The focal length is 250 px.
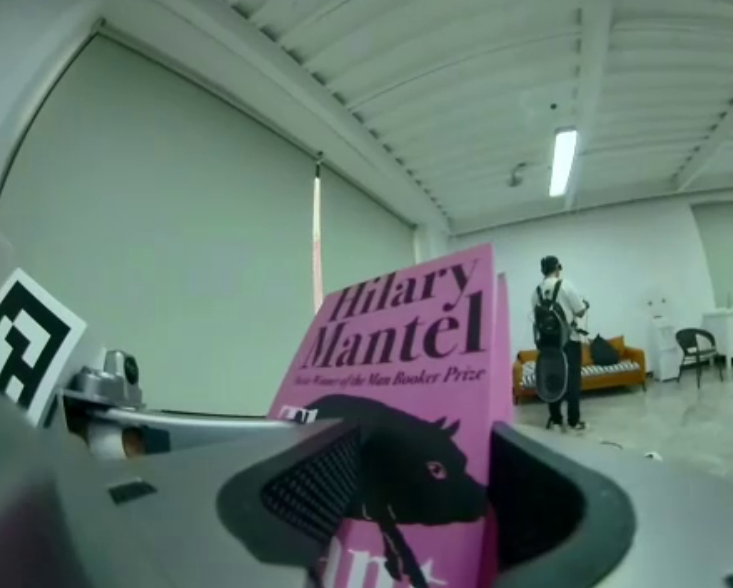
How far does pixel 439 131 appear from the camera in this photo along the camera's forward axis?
2.05 meters

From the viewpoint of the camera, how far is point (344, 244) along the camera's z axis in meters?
2.13

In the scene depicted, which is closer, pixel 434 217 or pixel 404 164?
pixel 404 164

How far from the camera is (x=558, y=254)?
10.098 feet

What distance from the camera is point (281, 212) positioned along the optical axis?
1633 millimetres

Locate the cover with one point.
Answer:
[403,343]

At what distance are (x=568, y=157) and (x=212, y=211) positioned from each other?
9.025 ft

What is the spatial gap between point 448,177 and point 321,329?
3.16 m

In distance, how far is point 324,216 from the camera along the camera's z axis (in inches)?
77.70

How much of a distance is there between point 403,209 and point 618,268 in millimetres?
3290

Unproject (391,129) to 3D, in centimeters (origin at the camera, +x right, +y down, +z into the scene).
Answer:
(17.0, -150.6, 207.6)

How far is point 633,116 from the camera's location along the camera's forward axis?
49.56 inches

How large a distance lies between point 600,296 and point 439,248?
2556mm

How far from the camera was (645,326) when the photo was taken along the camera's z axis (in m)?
2.19

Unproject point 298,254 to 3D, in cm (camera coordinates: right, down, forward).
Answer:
(-46.4, -26.1, 171.1)

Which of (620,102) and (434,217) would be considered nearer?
(620,102)

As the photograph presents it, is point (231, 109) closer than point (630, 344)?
Yes

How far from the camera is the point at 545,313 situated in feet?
5.88
